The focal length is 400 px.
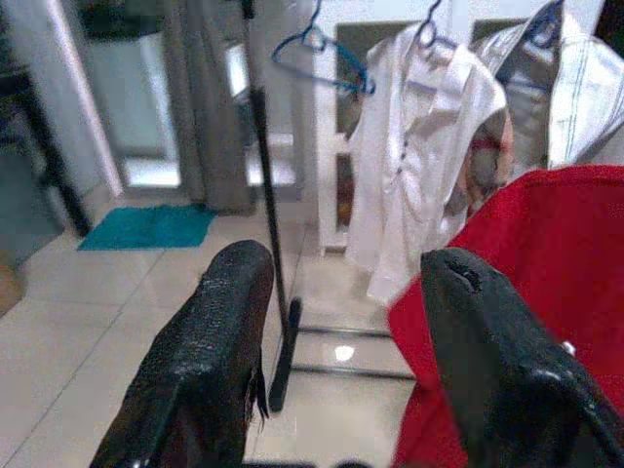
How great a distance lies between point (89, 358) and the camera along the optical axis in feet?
3.373

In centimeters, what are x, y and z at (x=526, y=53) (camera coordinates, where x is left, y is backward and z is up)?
(-33.0, -61.4, 28.5)

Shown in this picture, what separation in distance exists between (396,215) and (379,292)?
20.6 centimetres

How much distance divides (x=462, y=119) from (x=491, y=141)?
57mm

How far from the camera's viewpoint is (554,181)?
0.331m

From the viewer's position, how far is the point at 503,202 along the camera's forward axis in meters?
0.367

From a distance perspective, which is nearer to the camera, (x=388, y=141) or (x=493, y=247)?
(x=493, y=247)

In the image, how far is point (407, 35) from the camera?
636mm

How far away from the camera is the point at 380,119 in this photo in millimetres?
722

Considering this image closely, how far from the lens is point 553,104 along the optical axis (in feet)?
1.841

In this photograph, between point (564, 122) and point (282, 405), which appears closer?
point (564, 122)

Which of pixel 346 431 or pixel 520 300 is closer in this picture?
pixel 520 300

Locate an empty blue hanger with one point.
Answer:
(322, 58)

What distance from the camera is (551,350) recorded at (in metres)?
0.062

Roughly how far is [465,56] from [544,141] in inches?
6.86

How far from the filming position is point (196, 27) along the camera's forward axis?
1163 millimetres

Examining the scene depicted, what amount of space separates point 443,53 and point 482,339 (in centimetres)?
62.8

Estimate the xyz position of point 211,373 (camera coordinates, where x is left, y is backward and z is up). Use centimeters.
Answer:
(1.6, -5.9, -2.1)
